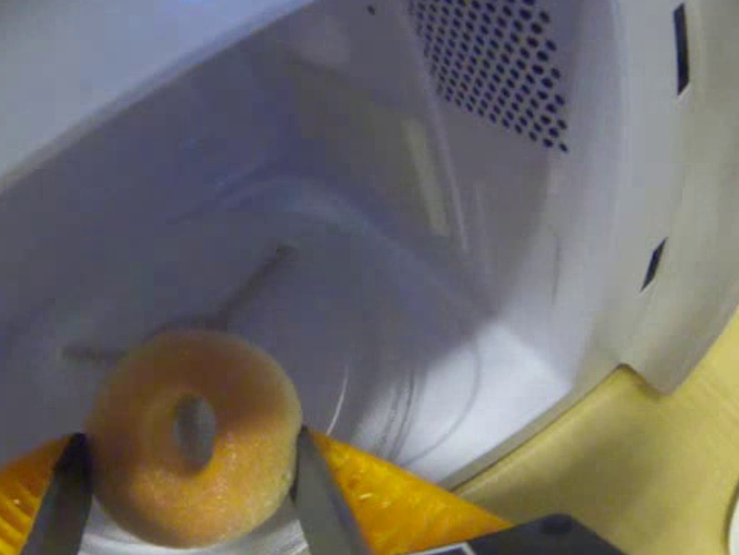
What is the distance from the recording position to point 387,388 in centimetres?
21.2

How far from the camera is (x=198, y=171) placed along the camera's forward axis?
29.7 centimetres

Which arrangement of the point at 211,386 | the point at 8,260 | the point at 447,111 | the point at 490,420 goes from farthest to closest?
the point at 8,260 → the point at 490,420 → the point at 447,111 → the point at 211,386

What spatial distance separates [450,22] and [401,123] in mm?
74

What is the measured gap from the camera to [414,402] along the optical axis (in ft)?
0.675

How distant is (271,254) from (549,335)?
16.1 cm

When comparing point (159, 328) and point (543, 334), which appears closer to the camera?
point (543, 334)

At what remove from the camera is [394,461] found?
189 mm

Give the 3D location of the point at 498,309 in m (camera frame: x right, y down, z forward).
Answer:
(0.061, 0.017, 0.223)

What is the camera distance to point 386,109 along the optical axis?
195mm

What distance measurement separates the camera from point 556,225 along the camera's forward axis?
0.145 m

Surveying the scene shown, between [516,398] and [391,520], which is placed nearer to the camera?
[391,520]

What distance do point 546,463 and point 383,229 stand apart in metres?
0.164

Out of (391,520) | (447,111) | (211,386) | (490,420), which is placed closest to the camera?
(391,520)

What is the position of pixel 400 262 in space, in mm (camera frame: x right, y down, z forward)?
(17, -9, 259)

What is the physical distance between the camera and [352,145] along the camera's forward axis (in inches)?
10.01

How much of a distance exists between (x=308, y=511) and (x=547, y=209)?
0.381ft

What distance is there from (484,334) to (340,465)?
0.121 m

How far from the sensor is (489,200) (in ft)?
0.569

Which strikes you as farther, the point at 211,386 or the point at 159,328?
the point at 159,328

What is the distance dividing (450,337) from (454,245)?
4.7 centimetres

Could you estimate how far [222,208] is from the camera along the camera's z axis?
304 mm

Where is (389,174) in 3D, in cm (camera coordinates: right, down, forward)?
(1.2, -5.6, 23.9)
